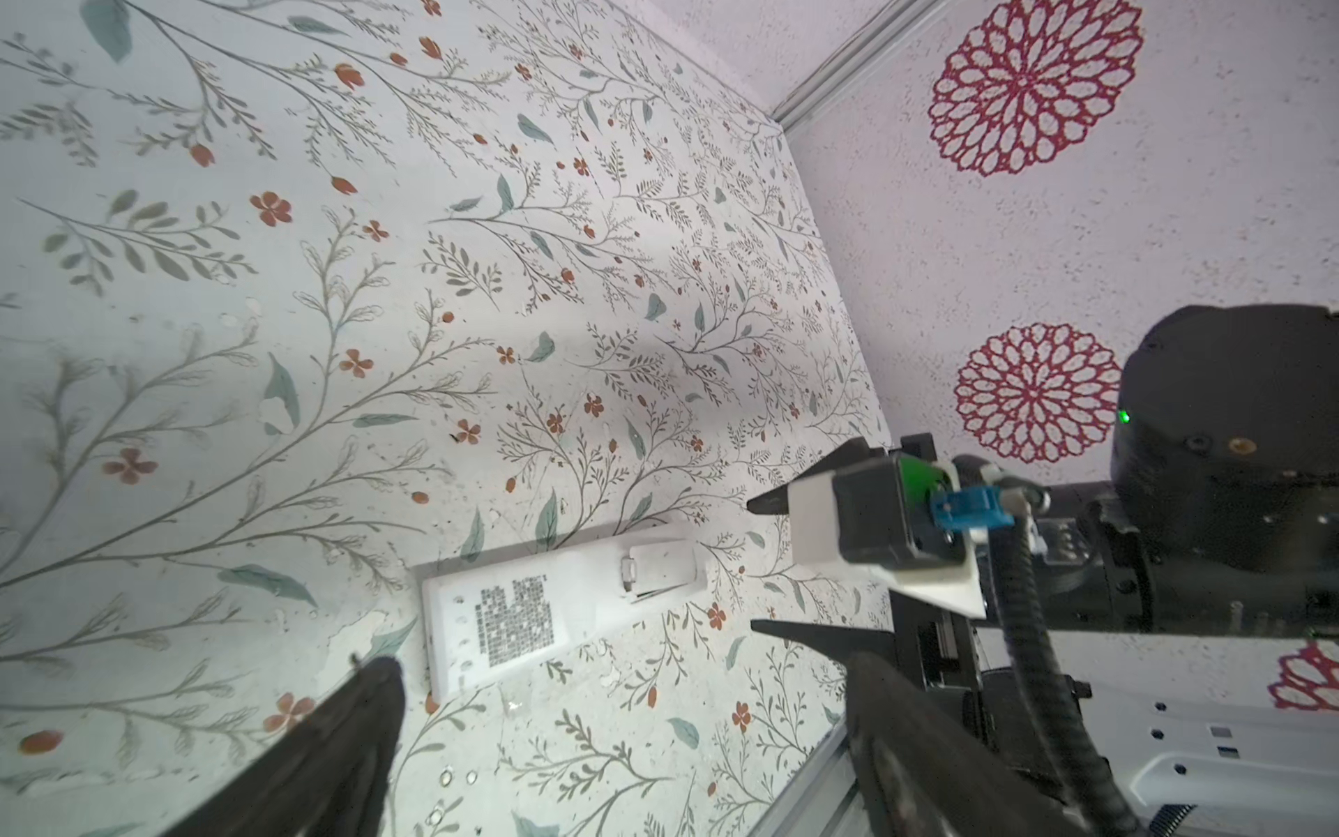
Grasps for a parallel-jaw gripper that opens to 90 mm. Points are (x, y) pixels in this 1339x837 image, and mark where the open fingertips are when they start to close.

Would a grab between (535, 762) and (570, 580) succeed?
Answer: No

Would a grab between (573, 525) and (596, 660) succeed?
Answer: Yes

